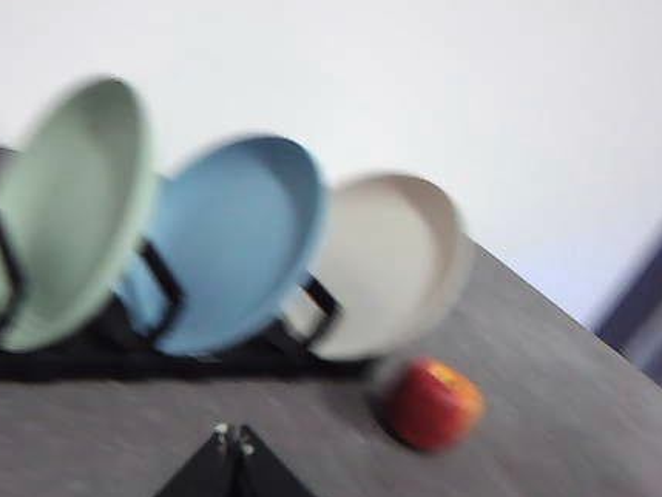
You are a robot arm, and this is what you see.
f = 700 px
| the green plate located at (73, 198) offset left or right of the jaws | left: 113 mm |
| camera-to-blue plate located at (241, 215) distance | 543 mm |
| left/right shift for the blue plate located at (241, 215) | right: 6 mm |
